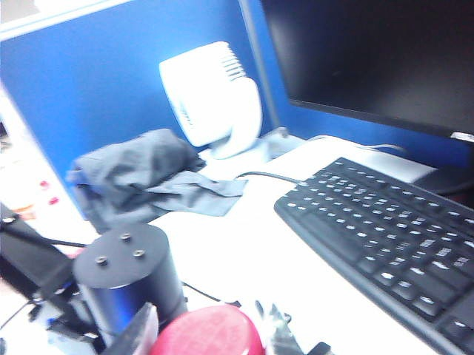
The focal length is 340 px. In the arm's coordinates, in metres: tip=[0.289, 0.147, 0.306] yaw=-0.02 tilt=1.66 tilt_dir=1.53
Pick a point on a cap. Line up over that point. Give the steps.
Cap: pixel (211, 335)
Going straight down, the gripper lands at: (209, 307)
Error right in the picture ≈ 0.002 m
Error up in the picture ≈ -0.010 m
Picture right, in the arm's axes = (cos(yaw), sin(yaw)) = (cos(-0.02), sin(-0.02)) = (1.000, -0.020)
Picture up, in the arm's axes = (-sin(yaw), cos(yaw)) = (0.020, 1.000)
Move = error right × picture right + error up × picture up = 0.002 × (1.000, -0.020) + (-0.010) × (0.020, 1.000) = (0.002, -0.010) m
Target = tip + move = (0.289, 0.147) + (0.002, -0.010) = (0.291, 0.137) m
Distance to move = √(0.002² + (-0.010)²) = 0.010 m
Lined up already (within 0.02 m)? 0.010 < 0.02, so yes
